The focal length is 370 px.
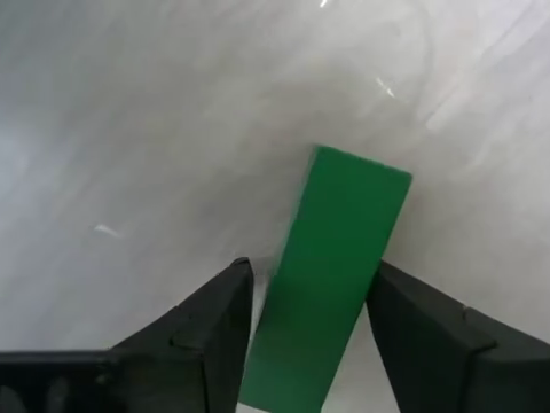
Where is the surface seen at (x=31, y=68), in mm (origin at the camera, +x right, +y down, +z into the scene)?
(-71, -40, 108)

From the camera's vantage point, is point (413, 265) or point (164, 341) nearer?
point (164, 341)

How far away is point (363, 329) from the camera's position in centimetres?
11.8

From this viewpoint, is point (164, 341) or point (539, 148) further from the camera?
point (539, 148)

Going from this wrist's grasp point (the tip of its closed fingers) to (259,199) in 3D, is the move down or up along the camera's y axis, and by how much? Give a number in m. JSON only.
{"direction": "up", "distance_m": 0.022}

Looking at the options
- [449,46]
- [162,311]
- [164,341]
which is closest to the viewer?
[164,341]

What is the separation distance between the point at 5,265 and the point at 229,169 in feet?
0.274

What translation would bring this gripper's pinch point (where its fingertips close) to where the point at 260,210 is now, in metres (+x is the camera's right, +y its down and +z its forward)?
(-0.015, -0.019, 0.003)

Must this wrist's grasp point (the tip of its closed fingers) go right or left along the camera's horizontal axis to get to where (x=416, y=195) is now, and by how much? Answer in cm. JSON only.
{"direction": "right", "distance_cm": 3.1}

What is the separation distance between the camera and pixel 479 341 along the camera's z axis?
6.1 cm

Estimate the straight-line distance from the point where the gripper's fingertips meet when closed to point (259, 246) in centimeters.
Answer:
1.8

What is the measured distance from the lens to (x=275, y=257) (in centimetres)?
11.5

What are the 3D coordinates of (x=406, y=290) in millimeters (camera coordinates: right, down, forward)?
(29, 19, 83)

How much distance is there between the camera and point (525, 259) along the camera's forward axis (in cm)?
11.0

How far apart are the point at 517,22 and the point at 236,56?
0.075 meters

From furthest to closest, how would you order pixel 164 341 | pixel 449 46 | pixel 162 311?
pixel 162 311 → pixel 449 46 → pixel 164 341

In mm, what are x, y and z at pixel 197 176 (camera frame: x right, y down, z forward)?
(-23, -9, 112)

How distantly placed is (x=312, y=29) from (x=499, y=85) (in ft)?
0.174

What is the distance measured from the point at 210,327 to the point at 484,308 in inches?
3.60

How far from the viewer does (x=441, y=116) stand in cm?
10.3

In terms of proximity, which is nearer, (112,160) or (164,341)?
(164,341)

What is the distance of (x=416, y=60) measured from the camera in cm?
10.0

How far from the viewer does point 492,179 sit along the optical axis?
10.6 cm

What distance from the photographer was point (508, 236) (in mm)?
109

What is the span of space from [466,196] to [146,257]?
0.100 meters

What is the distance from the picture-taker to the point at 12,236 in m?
0.120

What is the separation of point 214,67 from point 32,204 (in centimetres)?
7.3
